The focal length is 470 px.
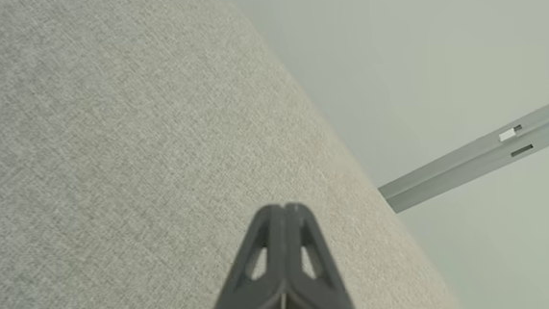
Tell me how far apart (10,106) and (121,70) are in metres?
0.068

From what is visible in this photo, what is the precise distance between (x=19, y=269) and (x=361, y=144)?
27.06 inches

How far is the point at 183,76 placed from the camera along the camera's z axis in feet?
0.908

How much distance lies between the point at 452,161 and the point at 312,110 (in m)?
0.448

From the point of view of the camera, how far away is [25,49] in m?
0.198

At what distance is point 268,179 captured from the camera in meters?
0.294

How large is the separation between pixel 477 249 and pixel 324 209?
2.140ft

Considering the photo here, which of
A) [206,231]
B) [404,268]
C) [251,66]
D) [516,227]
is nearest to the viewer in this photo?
[206,231]

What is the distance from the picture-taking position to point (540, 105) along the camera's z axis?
0.710 meters

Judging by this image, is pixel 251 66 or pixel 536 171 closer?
pixel 251 66

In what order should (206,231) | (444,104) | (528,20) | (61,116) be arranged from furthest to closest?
(444,104) → (528,20) → (206,231) → (61,116)

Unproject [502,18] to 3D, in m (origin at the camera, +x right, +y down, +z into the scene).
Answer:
(0.314, -0.186, 0.659)

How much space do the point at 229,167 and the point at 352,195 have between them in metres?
0.160

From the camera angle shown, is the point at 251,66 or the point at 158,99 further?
the point at 251,66

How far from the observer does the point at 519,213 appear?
2.668 feet

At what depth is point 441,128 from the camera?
758 millimetres

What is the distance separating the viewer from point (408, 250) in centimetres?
44.7

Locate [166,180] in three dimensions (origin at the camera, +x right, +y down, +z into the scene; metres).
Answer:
(-0.051, 0.012, 0.223)

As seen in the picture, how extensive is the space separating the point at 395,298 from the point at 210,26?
0.248 meters

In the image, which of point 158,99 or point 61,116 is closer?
point 61,116

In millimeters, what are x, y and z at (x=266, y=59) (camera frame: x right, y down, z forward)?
(-6, -79, 398)

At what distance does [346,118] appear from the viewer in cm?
77.8

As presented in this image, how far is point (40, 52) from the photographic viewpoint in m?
0.203
